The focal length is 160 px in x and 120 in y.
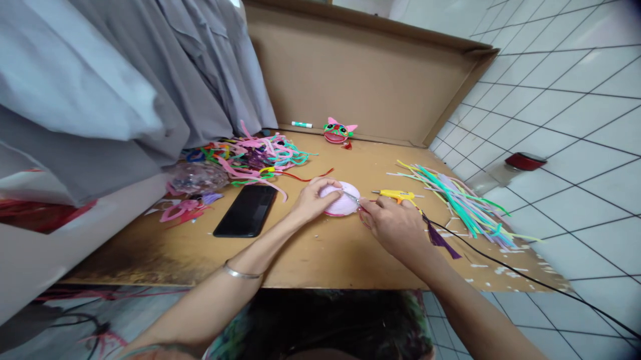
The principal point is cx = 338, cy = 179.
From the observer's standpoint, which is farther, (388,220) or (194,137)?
(194,137)

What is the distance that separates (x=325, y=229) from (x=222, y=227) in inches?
8.00

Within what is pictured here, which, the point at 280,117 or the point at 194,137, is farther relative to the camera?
the point at 280,117

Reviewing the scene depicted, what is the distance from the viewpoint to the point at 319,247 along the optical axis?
12.29 inches

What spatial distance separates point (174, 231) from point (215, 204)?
0.286 ft

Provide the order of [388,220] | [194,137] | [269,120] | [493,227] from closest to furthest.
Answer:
[388,220] < [194,137] < [493,227] < [269,120]

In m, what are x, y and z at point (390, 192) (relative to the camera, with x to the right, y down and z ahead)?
(0.151, 0.049, 0.454)

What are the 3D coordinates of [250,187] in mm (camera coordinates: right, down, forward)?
(-226, 26, 398)

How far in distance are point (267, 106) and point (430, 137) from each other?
79.7 cm

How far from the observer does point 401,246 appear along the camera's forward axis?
0.644 ft

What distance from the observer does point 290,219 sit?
0.847 ft

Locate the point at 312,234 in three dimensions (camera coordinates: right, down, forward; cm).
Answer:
(-5.6, 15.4, 33.5)

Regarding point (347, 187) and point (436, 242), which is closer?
point (347, 187)

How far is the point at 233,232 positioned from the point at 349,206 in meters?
0.235

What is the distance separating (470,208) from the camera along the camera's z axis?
0.454 meters

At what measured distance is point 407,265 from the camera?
195 millimetres

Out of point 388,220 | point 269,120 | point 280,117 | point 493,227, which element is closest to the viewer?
point 388,220

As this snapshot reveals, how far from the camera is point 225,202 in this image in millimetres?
367

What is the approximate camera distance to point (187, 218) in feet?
1.065

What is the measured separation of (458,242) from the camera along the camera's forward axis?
37.0 centimetres

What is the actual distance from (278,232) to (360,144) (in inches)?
24.65

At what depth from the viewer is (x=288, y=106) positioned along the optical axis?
0.745m

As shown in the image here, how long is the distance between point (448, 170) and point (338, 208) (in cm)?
61.7
